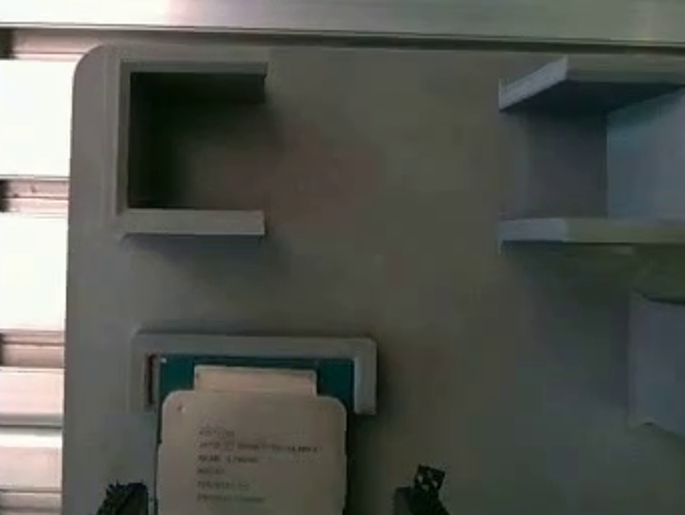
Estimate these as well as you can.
pixel [575, 291] distance from lens ... 21 cm
depth of the cpu at [253, 467] ... 18 cm
Euclidean distance the cpu at [253, 467] to pixel [575, 291] ... 9 cm
nearer the camera, pixel [225, 219] or pixel [351, 473] ... pixel [225, 219]
less depth (pixel [19, 157] vs pixel [229, 65]) ... pixel [229, 65]
spatial distance pixel [221, 39] to pixel [229, 65] ... 5 cm
